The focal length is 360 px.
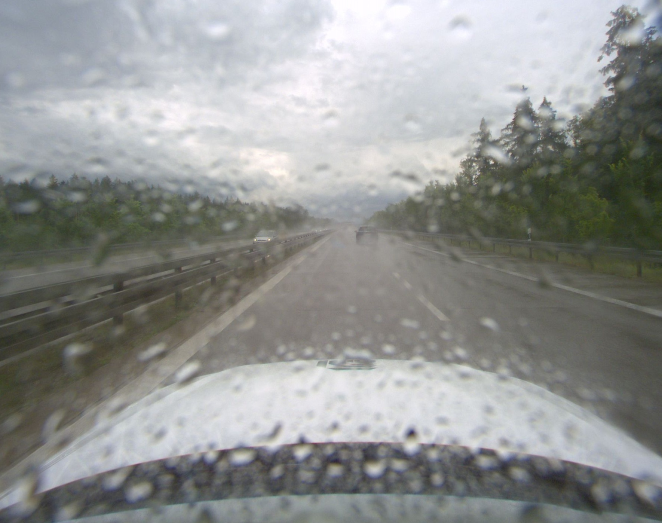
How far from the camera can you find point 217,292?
29.5 feet

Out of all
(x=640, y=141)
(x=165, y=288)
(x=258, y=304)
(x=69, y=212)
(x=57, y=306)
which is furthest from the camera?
(x=69, y=212)

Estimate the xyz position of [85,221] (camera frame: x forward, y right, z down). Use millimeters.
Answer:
(27833, -18560, -3124)

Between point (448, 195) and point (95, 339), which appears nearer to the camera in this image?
point (95, 339)

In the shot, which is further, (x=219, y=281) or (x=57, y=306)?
(x=219, y=281)

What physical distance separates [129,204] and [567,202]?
33869 mm

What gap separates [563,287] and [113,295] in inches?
362

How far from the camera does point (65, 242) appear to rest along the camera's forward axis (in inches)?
1026

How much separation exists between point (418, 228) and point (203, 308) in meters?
36.5

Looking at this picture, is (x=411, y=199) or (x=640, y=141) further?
(x=411, y=199)

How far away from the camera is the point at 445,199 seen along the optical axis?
131 feet

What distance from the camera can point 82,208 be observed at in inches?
1081

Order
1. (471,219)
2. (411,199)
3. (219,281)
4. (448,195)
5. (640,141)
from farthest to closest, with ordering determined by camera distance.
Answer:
(411,199), (448,195), (471,219), (640,141), (219,281)

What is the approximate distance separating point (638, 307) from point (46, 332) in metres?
8.78

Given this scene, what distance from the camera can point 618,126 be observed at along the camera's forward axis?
32.1 metres

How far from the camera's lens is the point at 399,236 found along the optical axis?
41.6m

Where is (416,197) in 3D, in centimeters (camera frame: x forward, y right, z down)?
(4077, 978, -733)

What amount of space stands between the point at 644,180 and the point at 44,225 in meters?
32.5

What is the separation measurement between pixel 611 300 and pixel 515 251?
10.0 m

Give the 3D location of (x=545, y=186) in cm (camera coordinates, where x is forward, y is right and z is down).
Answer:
(2117, 1295, -455)

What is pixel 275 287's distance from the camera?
31.2ft

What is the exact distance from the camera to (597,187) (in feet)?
54.5

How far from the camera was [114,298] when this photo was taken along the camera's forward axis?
5.06 meters
